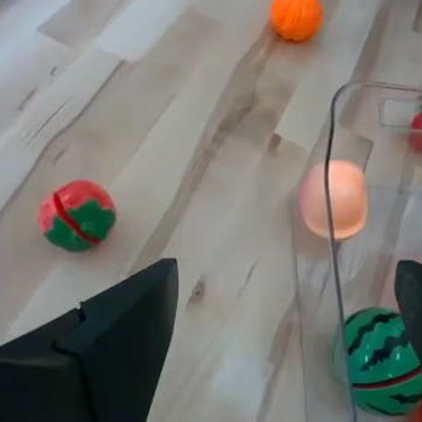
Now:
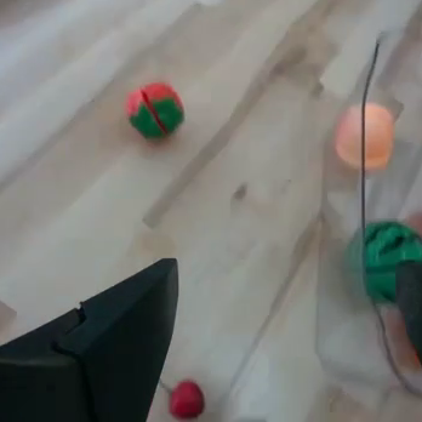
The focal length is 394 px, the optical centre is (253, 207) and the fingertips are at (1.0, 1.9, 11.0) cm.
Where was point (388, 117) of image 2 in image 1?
[357, 173]
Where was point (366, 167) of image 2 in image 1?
[339, 240]
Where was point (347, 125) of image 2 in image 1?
[311, 192]
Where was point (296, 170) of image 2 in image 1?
[260, 249]
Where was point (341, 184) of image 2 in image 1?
[315, 256]
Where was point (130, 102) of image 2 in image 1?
[42, 214]
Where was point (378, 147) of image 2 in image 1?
[349, 216]
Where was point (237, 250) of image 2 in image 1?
[200, 369]
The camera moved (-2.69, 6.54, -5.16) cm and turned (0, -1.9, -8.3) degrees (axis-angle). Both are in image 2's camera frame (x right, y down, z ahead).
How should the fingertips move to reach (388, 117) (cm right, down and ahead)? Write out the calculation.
Match in image 1: (357, 173)
Lens distortion: small
Corrected for the turn = (357, 173) rotated by (0, 1.9, 8.3) degrees = (375, 189)
Parallax in y = 189 - 117 = 72 px
Pixels from centre = 189 - 207 = -18 px
Depth = (focal length · move down - pixels from centre · move ahead) / parallax = (394 · 6.54 - (-18) · (-5.16)) / 72 = (2576.76 - 92.88) / 72 = 2483.88 / 72 = 34.5 cm
Right of the camera ≈ 12.0 cm
Down from the camera ≈ -8.0 cm
From the fingertips = (right, down, depth) - fingertips = (12.0, -8.0, 34.5) - (1.0, 1.9, 11.0) = (11.0, -9.9, 23.5) cm
Between the fingers? no
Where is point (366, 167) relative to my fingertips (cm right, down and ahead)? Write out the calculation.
Match in image 1: (339, 240)
Lens distortion: small
Corrected for the turn = (339, 240) rotated by (0, 1.9, 8.3) degrees = (347, 253)
Parallax in y = 253 - 167 = 86 px
Pixels from centre = 253 - 207 = 46 px
Depth = (focal length · move down - pixels from centre · move ahead) / parallax = (394 · 6.54 - 46 · (-5.16)) / 86 = (2576.76 - (-237.36)) / 86 = 2814.12 / 86 = 32.7 cm
Right of the camera = (x - centre x) · depth / focal length = (366 - 253) · 32.7 / 394 = 9.4 cm
Down from the camera = (y - centre y) · depth / focal length = (167 - 207) · 32.7 / 394 = -3.3 cm
From the fingertips = (right, down, depth) - fingertips = (9.4, -3.3, 32.7) - (1.0, 1.9, 11.0) = (8.4, -5.2, 21.7) cm
Between the fingers? no
